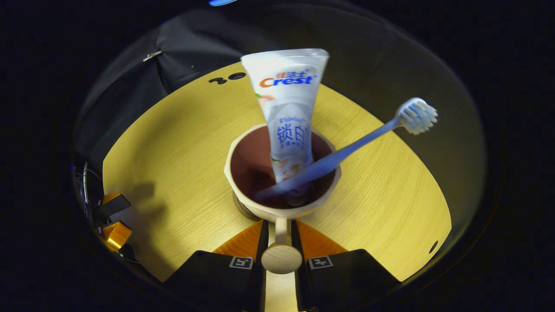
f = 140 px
which is deeper the point at 335,113 or the round knob at 281,258
Tell me briefly.
=> The point at 335,113 lies farther out.
which is deeper the point at 329,115 or the point at 244,249
Tell me briefly.
=> The point at 329,115 lies farther out.
which is deeper the point at 244,212 or the point at 216,177
Tell me briefly.
=> The point at 216,177 lies farther out.
What distance separates the point at 173,155 from the camera (cm)? Tell me briefly.
=> Around 21.7 cm.
Find out if the point at 384,97 is farther than 10 cm from the camera
=> Yes
Let me check the distance from the point at 244,249 to the round knob at 281,258. In cm, please. Tell me briefly.
=> I'd say 3.2 cm.
Tell me how far it is between the point at 173,155 and the point at 216,177. In cm, please. Tell me briefly.
=> approx 11.9 cm
